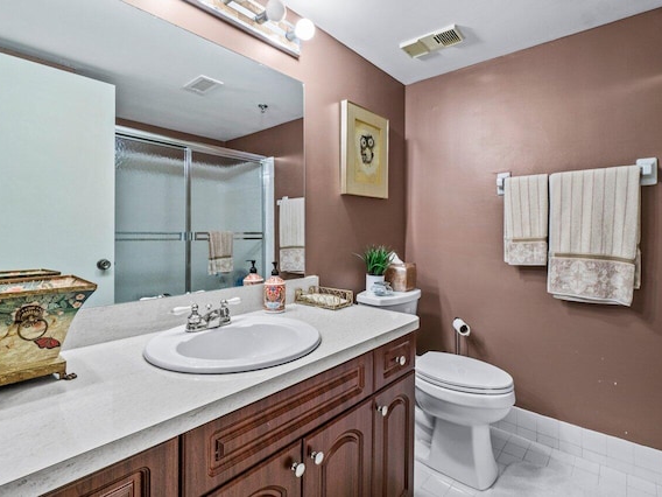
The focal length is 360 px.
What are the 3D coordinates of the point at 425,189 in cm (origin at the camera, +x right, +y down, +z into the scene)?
(65, -40, 247)

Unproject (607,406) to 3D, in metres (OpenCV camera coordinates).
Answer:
(1.44, 0.82, 1.91)

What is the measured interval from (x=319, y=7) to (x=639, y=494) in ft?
8.87

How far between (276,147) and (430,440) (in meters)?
1.81

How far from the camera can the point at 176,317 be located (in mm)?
1247

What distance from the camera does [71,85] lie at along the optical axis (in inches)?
39.6

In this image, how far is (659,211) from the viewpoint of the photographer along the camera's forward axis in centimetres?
177

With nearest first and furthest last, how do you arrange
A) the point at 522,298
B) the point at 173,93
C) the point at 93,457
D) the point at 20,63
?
the point at 93,457, the point at 20,63, the point at 173,93, the point at 522,298

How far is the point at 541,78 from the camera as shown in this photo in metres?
2.05

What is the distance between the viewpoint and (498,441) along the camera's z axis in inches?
82.4

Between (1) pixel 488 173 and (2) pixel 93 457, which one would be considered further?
(1) pixel 488 173

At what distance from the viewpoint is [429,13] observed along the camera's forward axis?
5.70 ft

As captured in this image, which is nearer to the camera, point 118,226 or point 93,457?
point 93,457

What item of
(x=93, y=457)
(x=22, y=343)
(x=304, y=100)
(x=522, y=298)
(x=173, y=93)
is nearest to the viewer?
(x=93, y=457)

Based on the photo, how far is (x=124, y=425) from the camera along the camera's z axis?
612mm

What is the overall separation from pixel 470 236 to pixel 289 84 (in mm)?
1434

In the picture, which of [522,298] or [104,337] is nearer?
[104,337]

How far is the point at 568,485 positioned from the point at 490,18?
230cm

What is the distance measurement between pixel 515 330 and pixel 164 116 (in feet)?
7.02

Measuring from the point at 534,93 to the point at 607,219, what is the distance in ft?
2.67

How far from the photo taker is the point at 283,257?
1.66 meters

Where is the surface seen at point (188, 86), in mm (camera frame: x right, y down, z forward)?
(-530, -598, 1301)

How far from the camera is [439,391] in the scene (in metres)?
1.71
